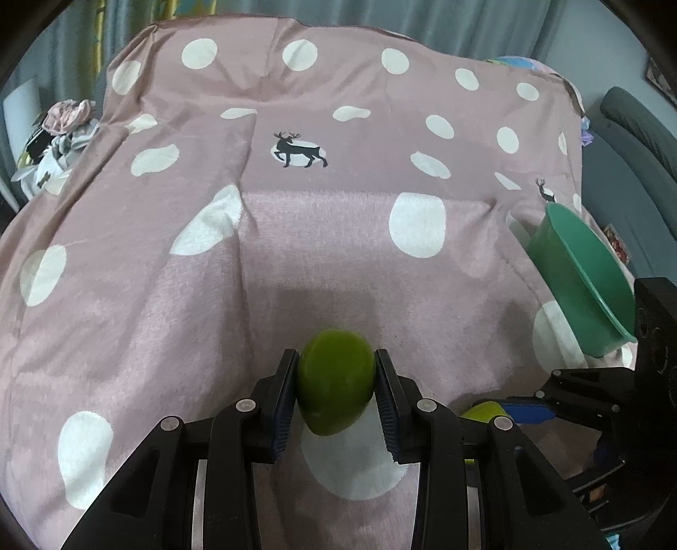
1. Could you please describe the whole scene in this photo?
A black gripper is holding a rounded green object above a dusty pink cloth with white spots and dark deer figures. A green container is at the right, along with part of another dark device. Grey-blue curtains and a dark sofa-like seat are visible in the background.
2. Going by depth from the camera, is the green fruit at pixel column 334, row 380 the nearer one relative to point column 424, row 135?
yes
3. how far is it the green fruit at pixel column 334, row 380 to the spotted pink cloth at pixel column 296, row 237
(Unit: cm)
roughly 13.5 cm
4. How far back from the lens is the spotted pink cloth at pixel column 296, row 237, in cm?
roughly 20.1 cm
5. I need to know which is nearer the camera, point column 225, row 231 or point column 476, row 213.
point column 225, row 231
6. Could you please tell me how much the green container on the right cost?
I'm sorry, but the photo can't tell me its price.
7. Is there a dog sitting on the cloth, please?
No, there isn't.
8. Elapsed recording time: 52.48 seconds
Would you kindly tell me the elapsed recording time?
The elapsed recording time is 52.48 seconds.
